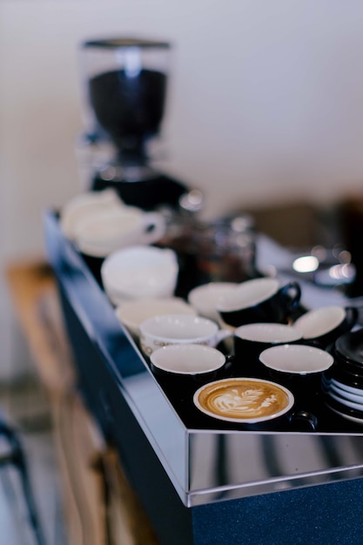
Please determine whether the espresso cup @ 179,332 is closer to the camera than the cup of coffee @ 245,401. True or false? False.
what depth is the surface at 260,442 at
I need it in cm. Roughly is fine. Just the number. 96
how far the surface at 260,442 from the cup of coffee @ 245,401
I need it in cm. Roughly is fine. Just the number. 6
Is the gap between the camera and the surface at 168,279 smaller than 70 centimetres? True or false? False.
